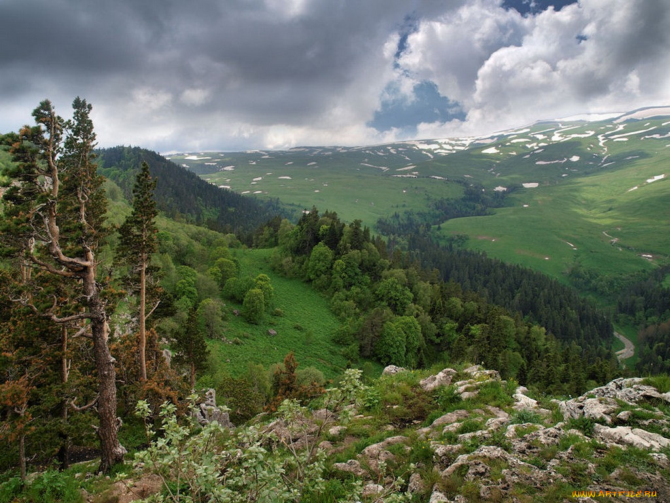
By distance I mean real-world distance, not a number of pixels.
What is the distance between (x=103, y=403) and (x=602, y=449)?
62.4ft

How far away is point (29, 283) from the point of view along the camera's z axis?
18.3 meters

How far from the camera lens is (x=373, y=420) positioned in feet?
48.4

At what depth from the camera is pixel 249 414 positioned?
3122 centimetres

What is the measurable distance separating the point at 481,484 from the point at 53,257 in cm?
1737

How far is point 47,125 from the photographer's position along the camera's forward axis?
14383 mm

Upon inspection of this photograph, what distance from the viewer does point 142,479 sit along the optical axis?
1241 centimetres

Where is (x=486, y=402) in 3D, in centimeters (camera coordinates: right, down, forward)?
(653, 651, 1423)

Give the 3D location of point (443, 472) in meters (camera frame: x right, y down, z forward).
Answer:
(3.08, 6.29, 9.40)

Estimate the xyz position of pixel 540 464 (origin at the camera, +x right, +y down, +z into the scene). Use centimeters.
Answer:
(552, 572, 886)

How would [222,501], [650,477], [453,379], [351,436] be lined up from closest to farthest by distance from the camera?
1. [222,501]
2. [650,477]
3. [351,436]
4. [453,379]

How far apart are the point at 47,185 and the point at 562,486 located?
21.3 metres

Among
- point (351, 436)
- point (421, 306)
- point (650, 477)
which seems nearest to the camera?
point (650, 477)

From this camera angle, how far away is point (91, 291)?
14766mm

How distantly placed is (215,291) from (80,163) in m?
47.8

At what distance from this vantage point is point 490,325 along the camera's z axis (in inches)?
3027

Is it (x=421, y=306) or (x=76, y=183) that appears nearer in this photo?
(x=76, y=183)

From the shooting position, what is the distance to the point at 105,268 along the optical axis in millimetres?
36438

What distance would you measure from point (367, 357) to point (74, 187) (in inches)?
2208

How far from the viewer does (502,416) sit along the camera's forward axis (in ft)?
41.1

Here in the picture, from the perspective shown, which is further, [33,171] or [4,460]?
[4,460]

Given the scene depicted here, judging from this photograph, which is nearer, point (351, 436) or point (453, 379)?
point (351, 436)

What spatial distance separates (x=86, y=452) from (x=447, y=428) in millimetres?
23783
